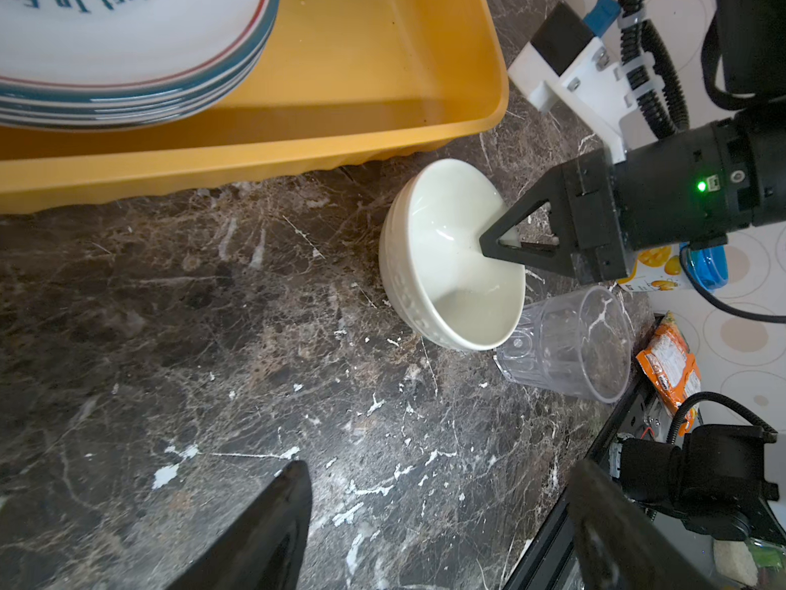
Operator question: is the white bowl at <456, 293> to the gripper's left in this view? (yes/no) No.
Is the yellow-orange plastic bin at <379, 77> less than 6.6 inches from the gripper's fingertips? (yes/no) No.
Would moving the gripper 20 inches in its pointing direction leave it still before the white bowl at <456, 293>? (yes/no) No.
